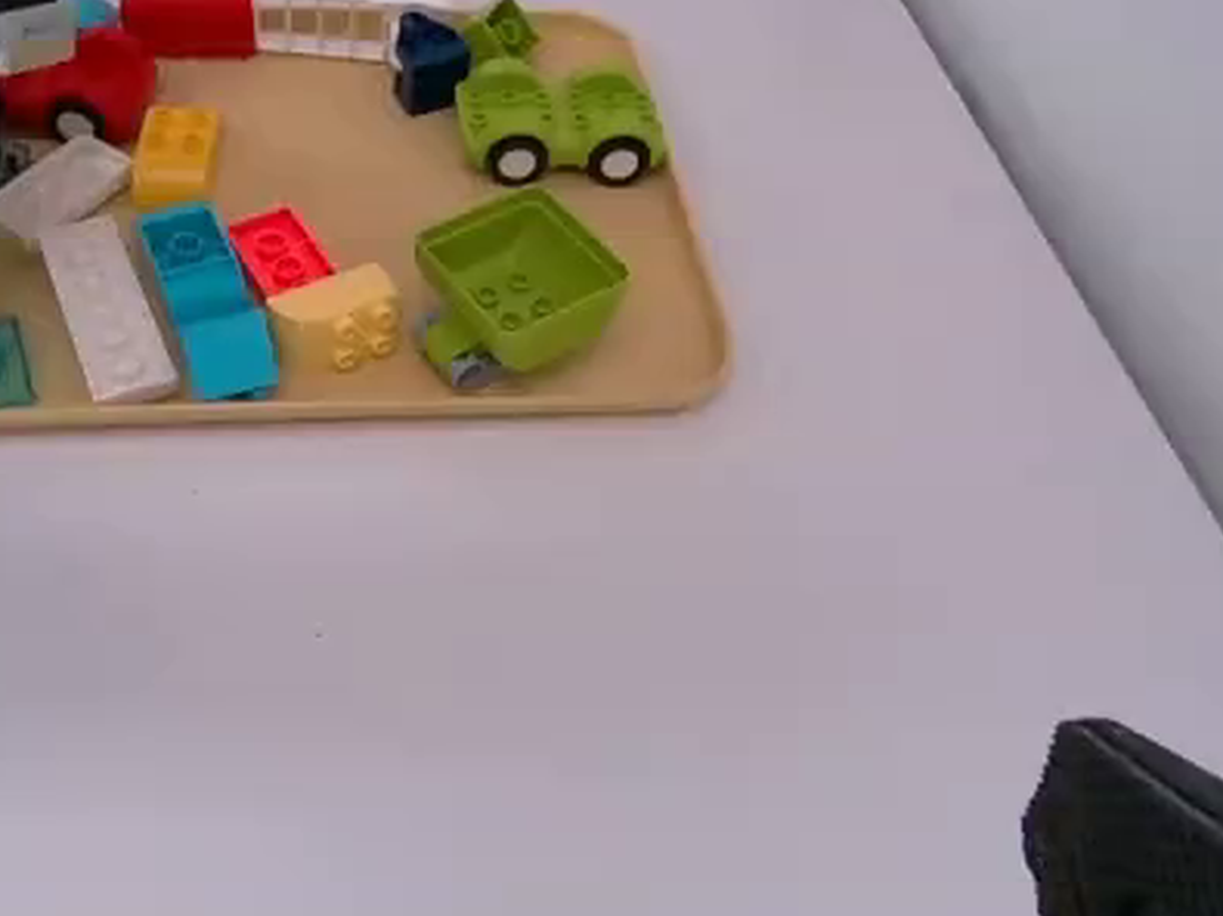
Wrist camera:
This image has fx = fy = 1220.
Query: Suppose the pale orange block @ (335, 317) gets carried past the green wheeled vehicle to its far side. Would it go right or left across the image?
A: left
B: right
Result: B
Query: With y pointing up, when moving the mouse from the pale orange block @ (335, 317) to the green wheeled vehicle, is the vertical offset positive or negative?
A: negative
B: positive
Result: B
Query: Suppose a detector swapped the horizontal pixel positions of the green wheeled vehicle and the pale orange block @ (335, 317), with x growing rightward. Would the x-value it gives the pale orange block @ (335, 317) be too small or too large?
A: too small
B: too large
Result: B
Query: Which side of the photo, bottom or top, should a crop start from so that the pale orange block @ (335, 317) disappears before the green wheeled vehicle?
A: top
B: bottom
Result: B
